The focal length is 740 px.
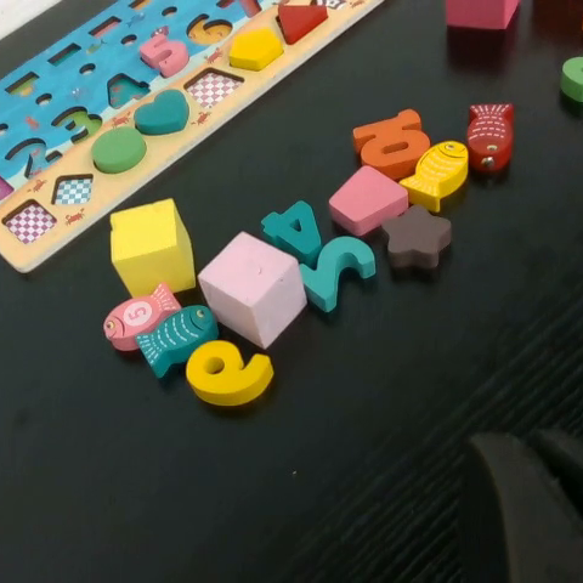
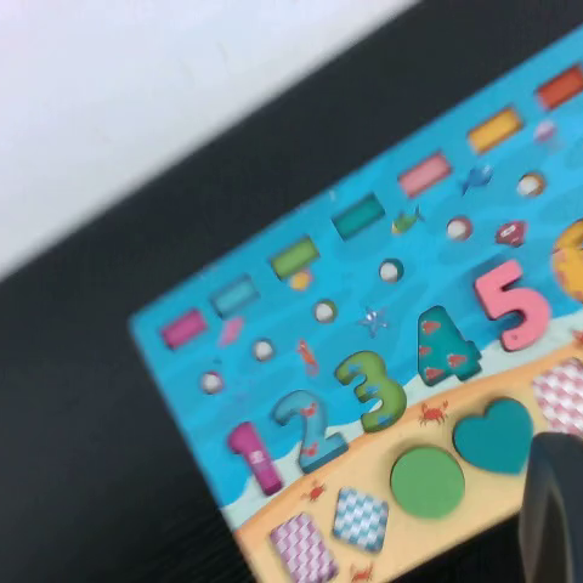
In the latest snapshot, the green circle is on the right.
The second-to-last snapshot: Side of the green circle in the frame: left.
